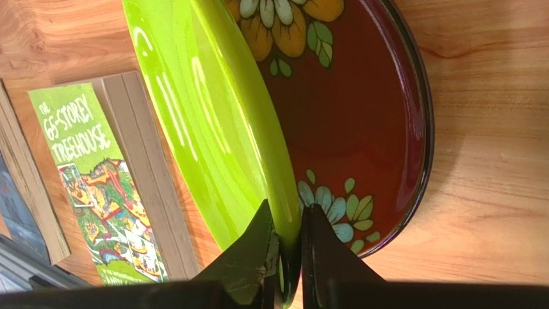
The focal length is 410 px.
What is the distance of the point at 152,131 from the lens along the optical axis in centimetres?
28.6

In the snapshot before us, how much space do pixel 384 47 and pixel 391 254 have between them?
102 mm

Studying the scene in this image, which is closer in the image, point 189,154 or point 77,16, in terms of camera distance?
point 189,154

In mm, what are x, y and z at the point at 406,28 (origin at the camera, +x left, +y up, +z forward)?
(-45, 42, 137)

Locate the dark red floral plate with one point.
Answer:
[343,95]

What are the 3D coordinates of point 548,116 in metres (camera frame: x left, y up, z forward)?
(-0.094, 0.013, 0.136)

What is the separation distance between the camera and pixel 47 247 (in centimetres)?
47.8

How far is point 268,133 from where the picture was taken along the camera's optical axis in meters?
0.106

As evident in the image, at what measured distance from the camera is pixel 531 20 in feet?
0.427

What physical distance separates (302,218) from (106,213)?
254 mm

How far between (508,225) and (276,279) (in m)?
0.118

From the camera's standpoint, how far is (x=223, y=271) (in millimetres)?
84

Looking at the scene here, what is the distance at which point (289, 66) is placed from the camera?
0.188 meters

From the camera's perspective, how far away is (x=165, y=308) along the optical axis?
0.111ft

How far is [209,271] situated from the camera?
85 mm

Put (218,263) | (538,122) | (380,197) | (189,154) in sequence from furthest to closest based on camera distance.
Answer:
(189,154) → (380,197) → (538,122) → (218,263)

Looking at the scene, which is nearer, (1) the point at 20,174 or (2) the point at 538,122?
(2) the point at 538,122

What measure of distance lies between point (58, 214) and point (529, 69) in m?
0.483
